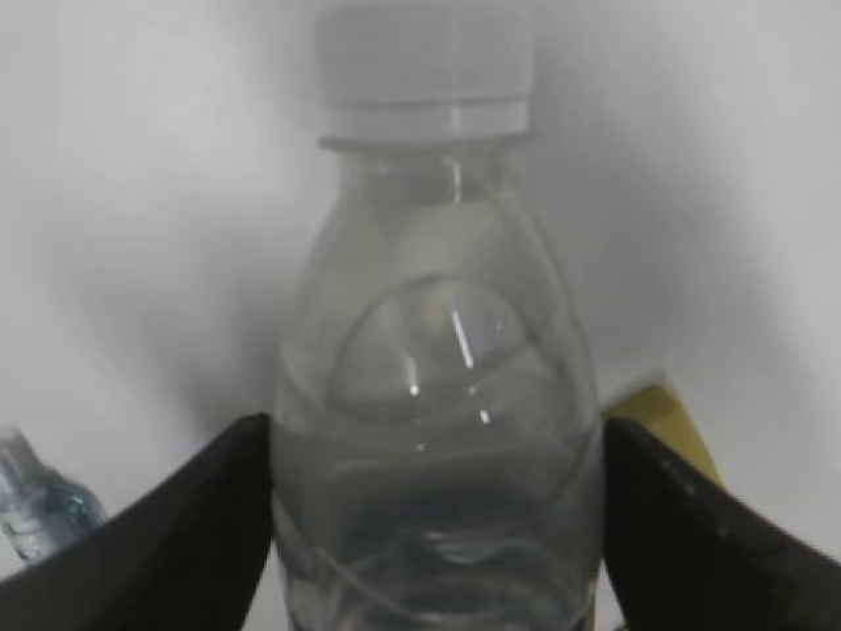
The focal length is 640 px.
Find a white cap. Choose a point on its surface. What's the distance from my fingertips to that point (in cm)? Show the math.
Where the fingertips would meet: pixel (435, 483), depth: about 12.0 cm
White cap: pixel (415, 71), depth: about 11.9 cm
Ahead = object depth - fingertip depth = 11.9 - 12.0 = -0.1 cm
Right of the fingertips: about -0.4 cm
Down from the fingertips: about -7.6 cm
Total distance = sqrt(ahead^2 + right^2 + down^2) = sqrt((-0.1)^2 + (-0.4)^2 + (-7.6)^2) = 7.6 cm
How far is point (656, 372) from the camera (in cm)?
14.8
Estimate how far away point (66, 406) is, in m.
0.135
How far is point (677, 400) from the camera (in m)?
0.145
